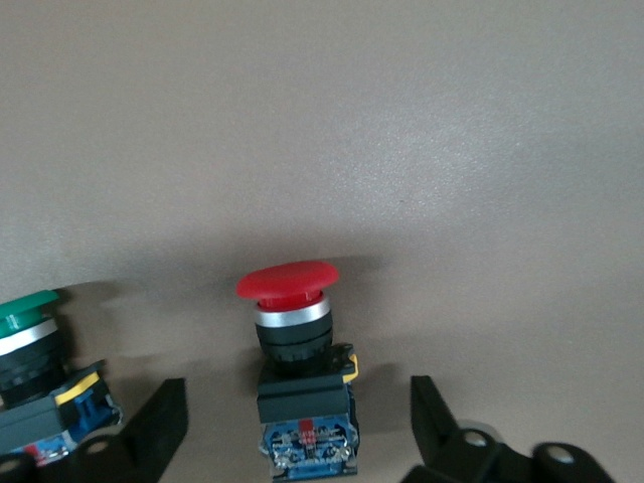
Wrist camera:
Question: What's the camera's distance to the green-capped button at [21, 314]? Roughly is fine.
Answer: ~15 centimeters

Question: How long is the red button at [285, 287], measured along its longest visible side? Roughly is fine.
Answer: ~4 centimeters

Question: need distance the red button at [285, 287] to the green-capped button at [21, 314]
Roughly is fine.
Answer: ~11 centimeters

